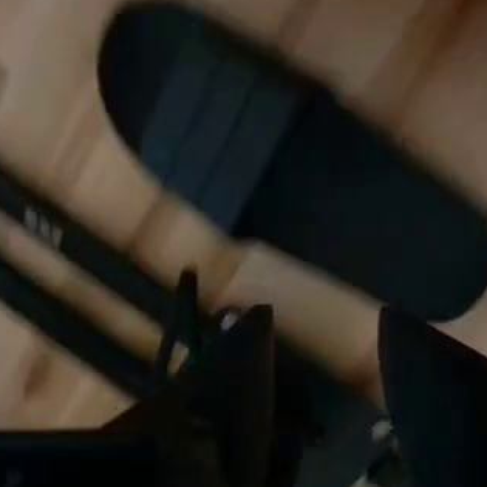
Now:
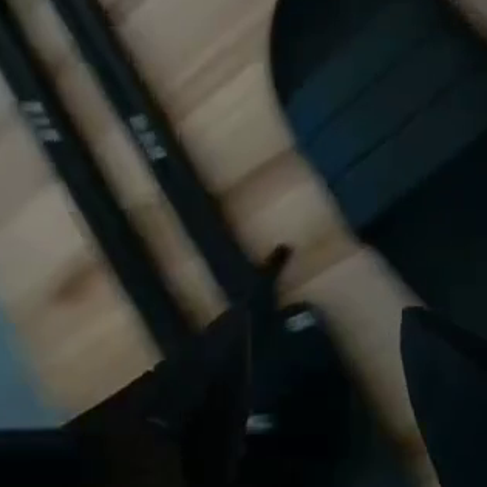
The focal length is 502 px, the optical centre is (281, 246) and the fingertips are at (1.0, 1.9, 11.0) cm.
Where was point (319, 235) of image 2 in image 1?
[214, 249]
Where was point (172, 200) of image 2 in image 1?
[89, 269]
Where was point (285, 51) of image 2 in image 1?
[121, 114]
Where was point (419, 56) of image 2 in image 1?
[219, 83]
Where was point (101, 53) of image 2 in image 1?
out of view
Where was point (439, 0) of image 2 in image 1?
[219, 30]
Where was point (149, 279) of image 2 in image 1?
[99, 341]
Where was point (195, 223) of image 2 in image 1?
[116, 280]
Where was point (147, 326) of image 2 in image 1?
[113, 382]
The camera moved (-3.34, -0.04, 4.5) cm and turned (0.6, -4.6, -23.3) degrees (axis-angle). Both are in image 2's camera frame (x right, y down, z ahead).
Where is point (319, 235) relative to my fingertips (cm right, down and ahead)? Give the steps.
Match in image 1: (214, 249)
Lens distortion: small
Corrected for the turn = (214, 249) rotated by (-0.6, 4.6, 23.3) degrees = (257, 236)
Parallax in x = 257 - 319 = -62 px
Pixels from centre = 257 - 281 = -24 px
Depth = (focal length × move right - pixels from centre × move ahead) / parallax = (502 × (-3.34) - (-24) × 4.5) / (-62) = (-1676.68 - (-108)) / (-62) = -1568.68 / (-62) = 25.3 cm
Right of the camera = (x - centre x) × depth / focal length = (319 - 281) × 25.3 / 502 = 1.9 cm
Down from the camera = (y - centre y) × depth / focal length = (235 - 246) × 25.3 / 502 = -0.6 cm
From the fingertips = (right, down, depth) - fingertips = (1.9, -0.6, 25.3) - (1.0, 1.9, 11.0) = (0.9, -2.5, 14.3) cm
Is that point where the fingertips would close? no
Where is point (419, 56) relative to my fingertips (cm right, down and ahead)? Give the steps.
Match in image 1: (219, 83)
Lens distortion: small
Corrected for the turn = (219, 83) rotated by (-0.6, 4.6, 23.3) degrees = (327, 86)
Parallax in x = 327 - 419 = -92 px
Pixels from centre = 327 - 281 = 46 px
Depth = (focal length × move right - pixels from centre × move ahead) / parallax = (502 × (-3.34) - 46 × 4.5) / (-92) = (-1676.68 - 207) / (-92) = -1883.68 / (-92) = 20.5 cm
Right of the camera = (x - centre x) × depth / focal length = (419 - 281) × 20.5 / 502 = 5.6 cm
Down from the camera = (y - centre y) × depth / focal length = (56 - 246) × 20.5 / 502 = -7.8 cm
From the fingertips = (right, down, depth) - fingertips = (5.6, -7.8, 20.5) - (1.0, 1.9, 11.0) = (4.6, -9.7, 9.5) cm
Is that point where the fingertips would close? no
